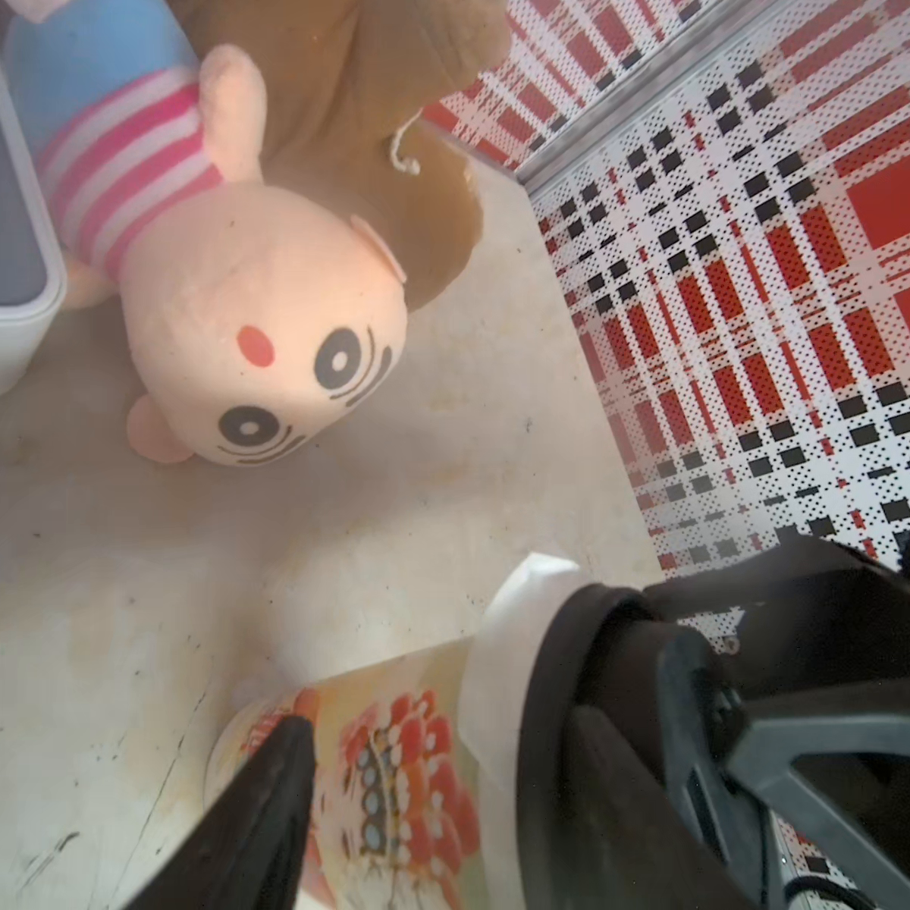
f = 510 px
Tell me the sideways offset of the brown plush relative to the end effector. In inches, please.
Roughly 1.4 in to the left for the brown plush.
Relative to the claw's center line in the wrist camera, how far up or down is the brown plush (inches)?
Looks like 5.1 in up.
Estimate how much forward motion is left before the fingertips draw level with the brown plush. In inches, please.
Roughly 8.5 in ahead of the tips.
